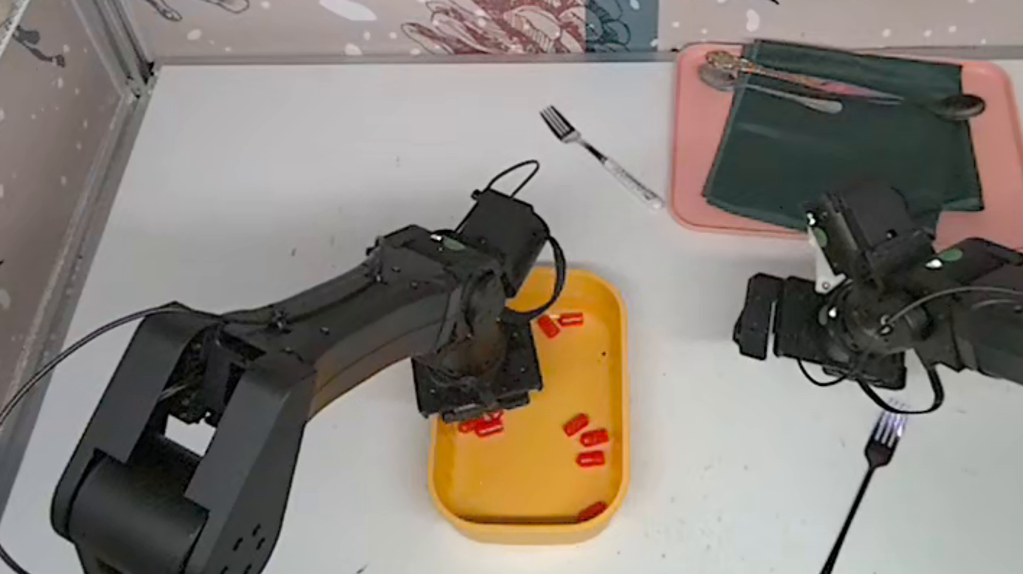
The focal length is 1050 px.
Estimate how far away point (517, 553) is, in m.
0.878
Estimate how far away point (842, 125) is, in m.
1.167
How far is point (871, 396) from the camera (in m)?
0.788
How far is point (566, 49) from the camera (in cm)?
126.3
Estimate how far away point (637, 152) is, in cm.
113.4
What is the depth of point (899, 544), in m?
0.872
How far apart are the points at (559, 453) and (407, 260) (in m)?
0.323
